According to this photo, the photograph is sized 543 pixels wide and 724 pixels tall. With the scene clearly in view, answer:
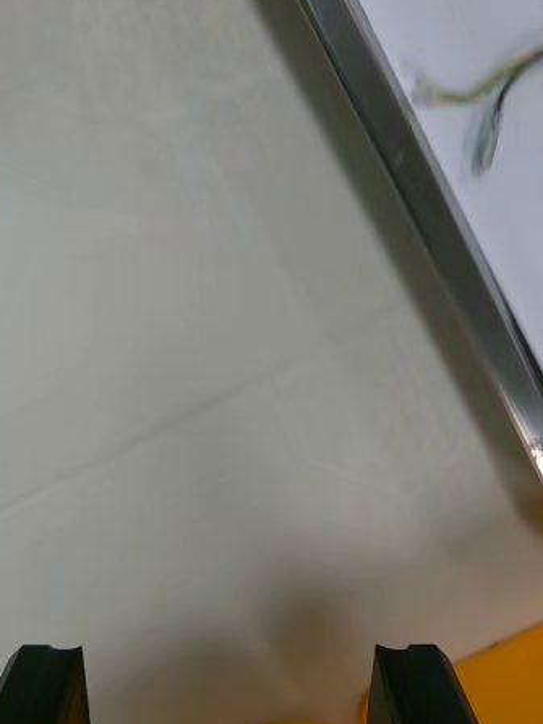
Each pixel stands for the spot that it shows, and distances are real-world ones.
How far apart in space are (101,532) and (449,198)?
0.18m

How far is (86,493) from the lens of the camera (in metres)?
0.24

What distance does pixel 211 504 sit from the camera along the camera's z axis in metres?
0.25

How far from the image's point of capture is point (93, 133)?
0.673ft

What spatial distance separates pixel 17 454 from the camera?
0.768 feet

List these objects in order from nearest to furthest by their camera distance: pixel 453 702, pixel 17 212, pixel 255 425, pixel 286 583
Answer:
pixel 453 702
pixel 17 212
pixel 255 425
pixel 286 583

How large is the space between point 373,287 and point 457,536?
0.11 meters

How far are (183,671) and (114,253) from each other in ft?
0.58

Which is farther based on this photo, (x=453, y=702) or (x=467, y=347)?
(x=467, y=347)

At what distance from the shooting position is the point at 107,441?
237 mm

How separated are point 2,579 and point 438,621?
0.596ft

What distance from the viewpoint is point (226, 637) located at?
0.27 metres

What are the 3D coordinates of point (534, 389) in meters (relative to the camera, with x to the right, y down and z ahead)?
(0.099, 0.010, 0.247)

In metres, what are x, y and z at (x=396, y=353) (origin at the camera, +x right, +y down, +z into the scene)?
(0.046, -0.003, 0.240)

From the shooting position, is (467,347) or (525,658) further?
(525,658)

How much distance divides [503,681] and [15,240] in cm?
25.6

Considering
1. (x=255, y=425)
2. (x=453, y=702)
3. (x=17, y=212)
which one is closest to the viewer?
(x=453, y=702)

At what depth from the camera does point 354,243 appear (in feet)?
0.74

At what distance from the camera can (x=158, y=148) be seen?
0.685 feet

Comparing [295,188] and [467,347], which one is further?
[467,347]

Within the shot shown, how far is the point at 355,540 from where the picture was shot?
26.0 centimetres

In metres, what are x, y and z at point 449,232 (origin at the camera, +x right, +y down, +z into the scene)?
(0.061, -0.044, 0.221)

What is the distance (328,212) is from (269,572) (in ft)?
0.47
